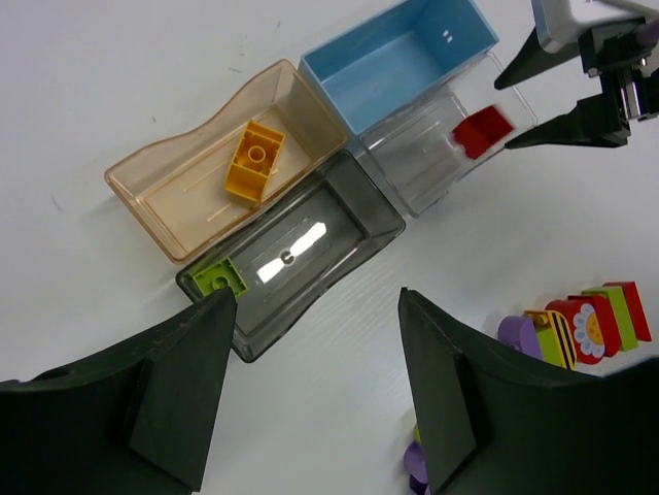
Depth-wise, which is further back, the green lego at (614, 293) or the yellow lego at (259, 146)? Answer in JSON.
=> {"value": "green lego"}
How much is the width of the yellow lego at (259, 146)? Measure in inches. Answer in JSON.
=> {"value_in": 1.3}
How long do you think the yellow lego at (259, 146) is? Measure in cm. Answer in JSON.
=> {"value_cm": 6.2}
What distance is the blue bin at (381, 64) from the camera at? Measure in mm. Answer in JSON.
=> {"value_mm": 399}
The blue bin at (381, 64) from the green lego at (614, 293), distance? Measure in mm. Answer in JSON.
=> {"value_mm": 327}
